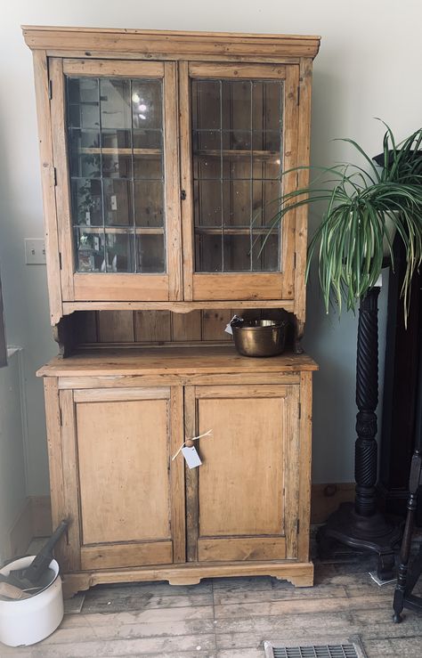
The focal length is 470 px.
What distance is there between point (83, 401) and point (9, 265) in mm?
714

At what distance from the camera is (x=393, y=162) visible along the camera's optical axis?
164 cm

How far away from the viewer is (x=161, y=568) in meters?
1.74

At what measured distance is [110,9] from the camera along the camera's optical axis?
1828 mm

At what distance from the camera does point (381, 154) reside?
73.3 inches

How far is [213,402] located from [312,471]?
797 mm

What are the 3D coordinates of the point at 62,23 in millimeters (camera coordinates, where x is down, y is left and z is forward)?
(-1187, 576, 1819)

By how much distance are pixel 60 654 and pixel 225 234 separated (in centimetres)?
150

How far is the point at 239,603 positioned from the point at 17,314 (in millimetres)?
1443

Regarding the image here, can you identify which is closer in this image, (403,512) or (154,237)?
(154,237)

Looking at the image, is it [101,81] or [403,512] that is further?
[403,512]

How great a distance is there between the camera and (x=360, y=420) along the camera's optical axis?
1885mm

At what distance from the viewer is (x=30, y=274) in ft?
6.45

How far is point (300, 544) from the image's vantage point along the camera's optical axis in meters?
1.77

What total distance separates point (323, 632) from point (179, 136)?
176cm

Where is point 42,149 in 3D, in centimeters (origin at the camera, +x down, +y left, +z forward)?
(-61, 57, 159)

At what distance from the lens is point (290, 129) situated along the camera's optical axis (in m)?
1.64

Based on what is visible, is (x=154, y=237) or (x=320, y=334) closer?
(x=154, y=237)

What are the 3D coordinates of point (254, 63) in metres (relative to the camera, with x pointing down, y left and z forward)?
(-0.91, -0.15, 1.60)

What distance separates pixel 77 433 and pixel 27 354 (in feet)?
1.77

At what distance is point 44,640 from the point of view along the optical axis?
1.55 m
